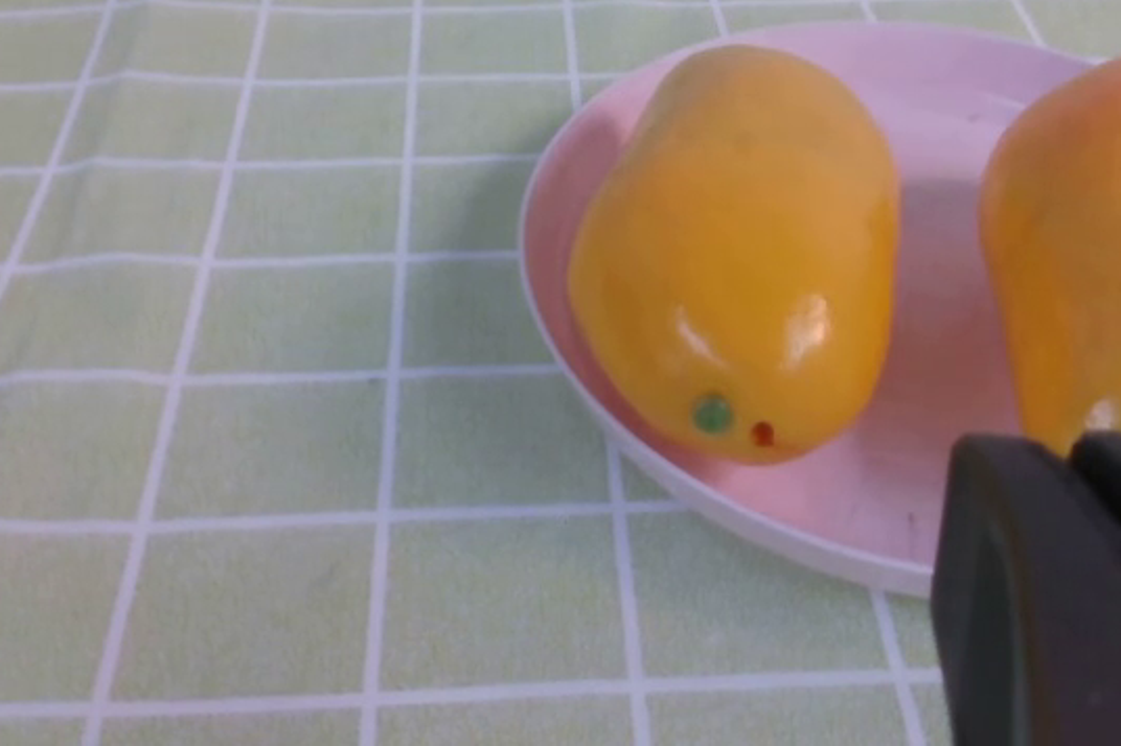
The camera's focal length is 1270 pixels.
- teleop here, will the mango-like fruit fit between the pads at 30mm open? Write 1 for yes and 0 for no.
- 0
- camera to the mango-like fruit distance pls
- 231mm
